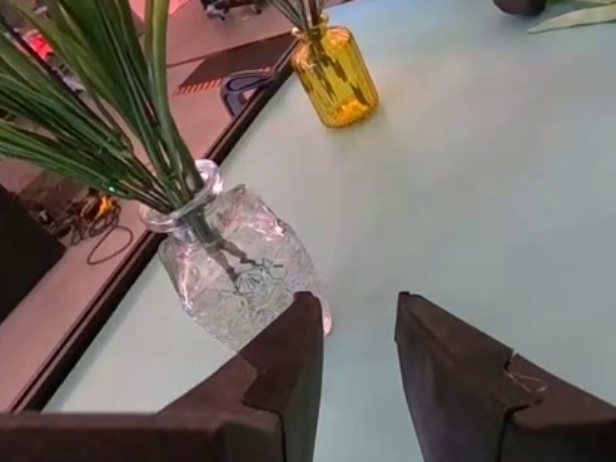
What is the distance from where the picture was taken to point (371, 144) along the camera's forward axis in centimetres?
41.7

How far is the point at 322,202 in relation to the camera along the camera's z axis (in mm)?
393

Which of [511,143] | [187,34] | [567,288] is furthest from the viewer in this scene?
[187,34]

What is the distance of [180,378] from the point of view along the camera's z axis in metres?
0.330

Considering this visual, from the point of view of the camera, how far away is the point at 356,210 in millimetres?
367

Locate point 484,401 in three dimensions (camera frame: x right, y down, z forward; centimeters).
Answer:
(2.3, 2.2, 6.2)

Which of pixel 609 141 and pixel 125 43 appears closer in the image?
pixel 125 43

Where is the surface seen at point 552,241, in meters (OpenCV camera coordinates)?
(0.139, 0.006, 0.269)

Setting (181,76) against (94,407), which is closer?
(94,407)

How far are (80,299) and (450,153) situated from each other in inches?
84.36

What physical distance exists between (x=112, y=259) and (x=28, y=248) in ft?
1.693

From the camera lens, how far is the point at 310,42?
1.374ft

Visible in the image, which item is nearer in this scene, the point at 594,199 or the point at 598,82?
the point at 594,199

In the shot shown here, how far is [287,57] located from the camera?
0.606 meters

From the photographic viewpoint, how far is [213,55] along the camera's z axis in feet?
11.603

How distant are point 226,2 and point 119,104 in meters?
4.532

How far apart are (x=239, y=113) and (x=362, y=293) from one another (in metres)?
0.324

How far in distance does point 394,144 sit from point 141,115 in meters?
0.252

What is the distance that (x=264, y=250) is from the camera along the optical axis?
0.798 ft

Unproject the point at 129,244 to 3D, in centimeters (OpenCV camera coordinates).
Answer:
(-84.5, 6.3, 229.7)

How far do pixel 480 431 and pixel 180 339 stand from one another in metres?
0.318

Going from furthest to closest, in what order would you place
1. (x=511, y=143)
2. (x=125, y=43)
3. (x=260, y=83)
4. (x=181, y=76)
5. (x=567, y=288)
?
1. (x=181, y=76)
2. (x=260, y=83)
3. (x=511, y=143)
4. (x=567, y=288)
5. (x=125, y=43)

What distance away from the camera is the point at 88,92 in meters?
0.189
